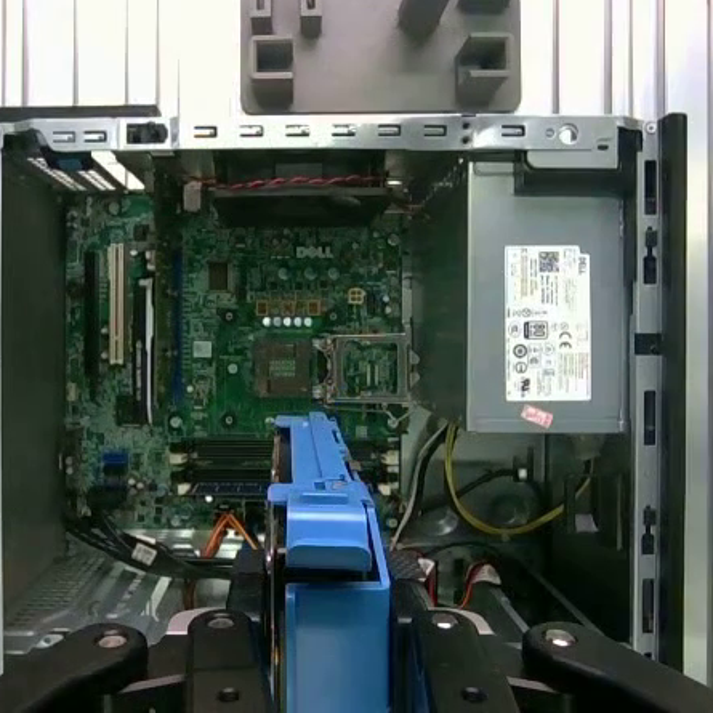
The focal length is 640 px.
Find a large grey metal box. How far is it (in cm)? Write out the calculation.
Pixel: (519, 281)
Edge pixels: (521, 164), (521, 430)
Span in the image = 430 − 164 = 266 px
True span ≈ 13.1 cm
Distance = focal length × true span ÷ span in the image = 640 × 13.1 ÷ 266 = 31.5 cm
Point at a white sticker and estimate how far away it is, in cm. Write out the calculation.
Pixel: (548, 356)
Edge pixels: (547, 245), (547, 399)
Span in the image = 399 − 245 = 154 px
True span ≈ 7.7 cm
Distance = focal length × true span ÷ span in the image = 640 × 7.7 ÷ 154 = 32.0 cm
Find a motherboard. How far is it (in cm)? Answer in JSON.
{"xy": [210, 327], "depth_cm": 46.1}
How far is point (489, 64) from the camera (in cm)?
45.0
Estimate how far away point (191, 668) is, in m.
0.10
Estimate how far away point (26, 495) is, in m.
0.38
